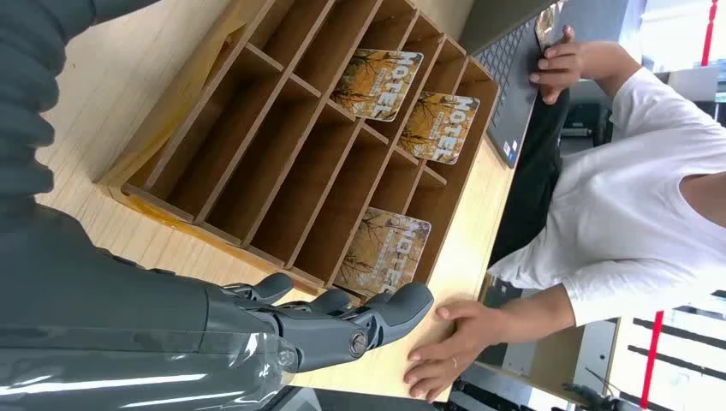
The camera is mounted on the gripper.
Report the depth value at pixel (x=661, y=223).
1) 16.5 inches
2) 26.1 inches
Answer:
2) 26.1 inches
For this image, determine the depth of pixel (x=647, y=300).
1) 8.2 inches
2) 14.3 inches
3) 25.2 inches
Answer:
3) 25.2 inches
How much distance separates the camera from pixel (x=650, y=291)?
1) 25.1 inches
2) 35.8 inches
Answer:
1) 25.1 inches
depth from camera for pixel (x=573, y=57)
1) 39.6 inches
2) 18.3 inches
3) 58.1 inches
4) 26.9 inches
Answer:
4) 26.9 inches
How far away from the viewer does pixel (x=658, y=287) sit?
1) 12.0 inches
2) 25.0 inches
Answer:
2) 25.0 inches
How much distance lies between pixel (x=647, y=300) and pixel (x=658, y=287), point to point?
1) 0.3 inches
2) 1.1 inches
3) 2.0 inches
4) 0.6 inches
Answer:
2) 1.1 inches
